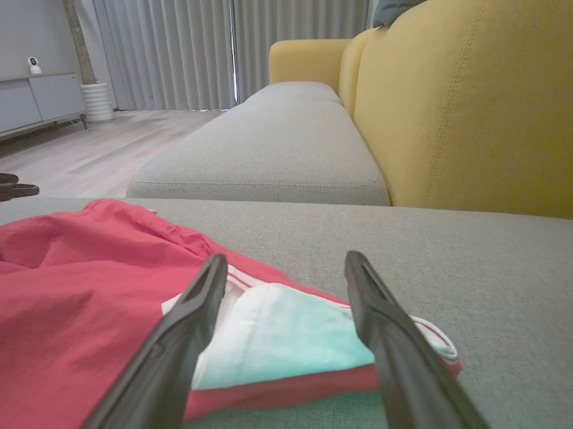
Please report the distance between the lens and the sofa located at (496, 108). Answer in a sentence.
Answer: It's 421 mm away.
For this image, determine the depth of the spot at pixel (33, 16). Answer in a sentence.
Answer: I'd say 2560 mm.
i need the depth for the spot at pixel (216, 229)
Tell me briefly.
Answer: 318 mm from the camera.
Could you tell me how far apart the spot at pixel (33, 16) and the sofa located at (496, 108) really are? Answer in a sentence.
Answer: The distance is about 3666 mm.
